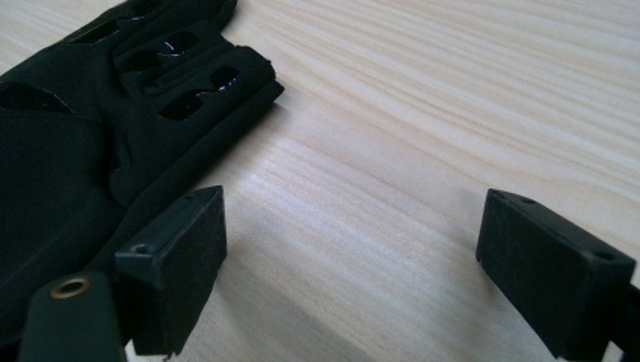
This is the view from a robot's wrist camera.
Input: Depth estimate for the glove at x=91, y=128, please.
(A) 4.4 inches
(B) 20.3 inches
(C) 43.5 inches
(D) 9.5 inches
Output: (A)
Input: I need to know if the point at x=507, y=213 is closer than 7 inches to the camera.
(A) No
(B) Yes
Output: (B)
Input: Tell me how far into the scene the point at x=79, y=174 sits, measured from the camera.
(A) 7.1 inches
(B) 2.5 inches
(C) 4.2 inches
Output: (C)
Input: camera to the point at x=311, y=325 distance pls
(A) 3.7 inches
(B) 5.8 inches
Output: (A)
